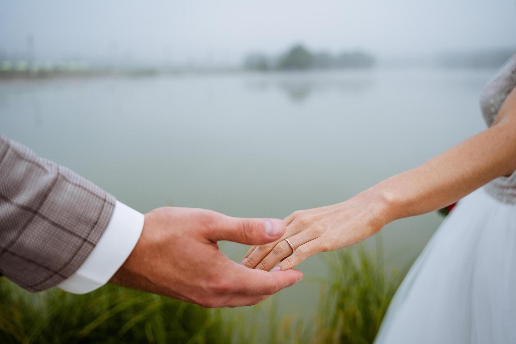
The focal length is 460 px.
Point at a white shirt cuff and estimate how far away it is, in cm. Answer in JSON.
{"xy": [107, 251], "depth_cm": 40.1}
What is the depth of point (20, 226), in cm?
37.7
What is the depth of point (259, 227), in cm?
42.1
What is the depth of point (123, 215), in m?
0.408
